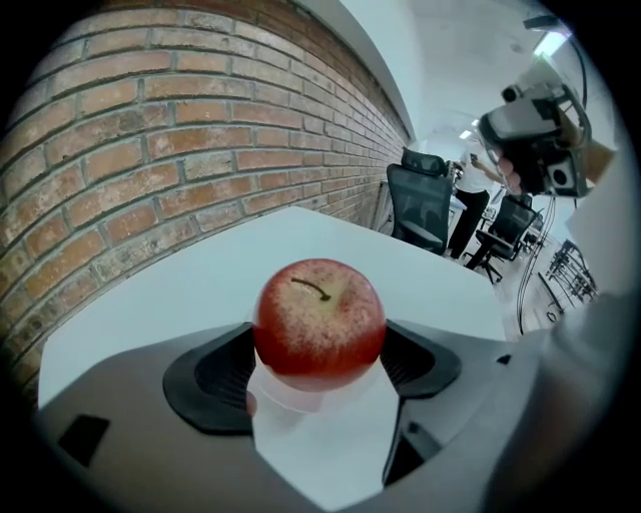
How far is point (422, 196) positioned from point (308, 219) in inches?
32.40

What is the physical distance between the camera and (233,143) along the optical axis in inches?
10.59

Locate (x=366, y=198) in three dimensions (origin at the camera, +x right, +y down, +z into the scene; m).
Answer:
(0.367, -0.413, 1.101)

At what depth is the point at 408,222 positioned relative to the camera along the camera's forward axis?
22.26 inches

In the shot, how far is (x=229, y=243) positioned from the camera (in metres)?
0.295

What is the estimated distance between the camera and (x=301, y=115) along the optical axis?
37.1cm

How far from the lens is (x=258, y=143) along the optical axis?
1.039 ft

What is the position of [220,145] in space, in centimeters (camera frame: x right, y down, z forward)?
(-20.9, -22.8, 24.9)

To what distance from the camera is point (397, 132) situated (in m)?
1.265

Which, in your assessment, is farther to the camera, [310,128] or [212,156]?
[310,128]

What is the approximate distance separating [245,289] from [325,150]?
0.568 meters

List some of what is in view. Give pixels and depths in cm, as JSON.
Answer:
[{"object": "apple", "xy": [322, 324], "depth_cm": 5.4}]

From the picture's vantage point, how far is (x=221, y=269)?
23.7cm

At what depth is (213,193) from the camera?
283 millimetres

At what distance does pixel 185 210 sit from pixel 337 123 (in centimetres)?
62.7

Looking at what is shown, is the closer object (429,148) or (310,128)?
(310,128)

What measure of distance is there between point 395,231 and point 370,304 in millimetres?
826
